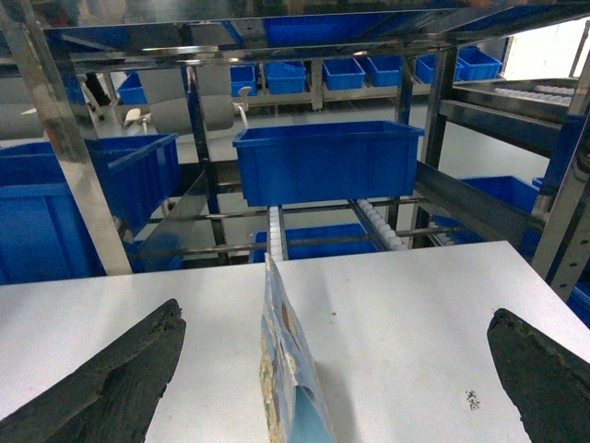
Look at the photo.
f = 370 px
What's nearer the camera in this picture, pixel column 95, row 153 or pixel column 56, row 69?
pixel column 56, row 69
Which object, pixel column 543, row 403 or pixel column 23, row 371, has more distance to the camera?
pixel column 23, row 371
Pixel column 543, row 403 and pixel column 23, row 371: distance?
0.497 m
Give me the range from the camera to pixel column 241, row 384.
0.374 m
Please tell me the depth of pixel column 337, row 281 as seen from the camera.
0.496 m
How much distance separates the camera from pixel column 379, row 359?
0.391 m
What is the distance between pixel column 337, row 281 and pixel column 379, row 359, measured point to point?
0.130 m
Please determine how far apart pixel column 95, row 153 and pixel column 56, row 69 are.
0.100 m
